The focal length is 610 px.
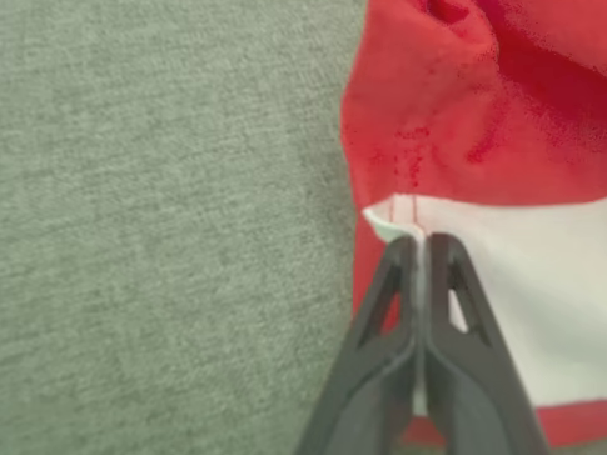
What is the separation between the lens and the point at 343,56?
0.487ft

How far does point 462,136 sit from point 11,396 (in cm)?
9.0

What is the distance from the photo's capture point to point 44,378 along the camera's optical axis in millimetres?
111

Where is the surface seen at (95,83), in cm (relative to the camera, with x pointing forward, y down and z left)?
(14.4, -3.2, 4.5)

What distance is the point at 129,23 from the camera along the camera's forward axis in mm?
154

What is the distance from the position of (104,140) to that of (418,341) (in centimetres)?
8.5

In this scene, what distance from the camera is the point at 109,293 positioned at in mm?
118

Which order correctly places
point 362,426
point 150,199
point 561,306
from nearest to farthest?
point 362,426 < point 561,306 < point 150,199

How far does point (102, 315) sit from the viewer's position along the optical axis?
11.6 cm

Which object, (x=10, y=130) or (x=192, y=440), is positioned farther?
(x=10, y=130)

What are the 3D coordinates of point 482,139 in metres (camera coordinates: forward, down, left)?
(0.111, -0.017, -0.034)

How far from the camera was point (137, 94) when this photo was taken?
142mm

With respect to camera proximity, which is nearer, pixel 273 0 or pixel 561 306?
pixel 561 306

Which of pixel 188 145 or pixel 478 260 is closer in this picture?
pixel 478 260

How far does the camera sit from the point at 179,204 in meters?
0.127

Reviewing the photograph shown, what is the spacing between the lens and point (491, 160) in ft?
0.362

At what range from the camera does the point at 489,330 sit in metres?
0.080

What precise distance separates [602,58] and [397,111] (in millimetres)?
38

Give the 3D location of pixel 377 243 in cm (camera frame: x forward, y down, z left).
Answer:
(10.8, 0.3, -1.3)

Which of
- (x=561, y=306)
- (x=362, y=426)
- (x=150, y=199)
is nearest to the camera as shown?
(x=362, y=426)

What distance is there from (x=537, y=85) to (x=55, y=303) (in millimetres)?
98

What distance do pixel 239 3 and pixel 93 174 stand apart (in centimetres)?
5.9
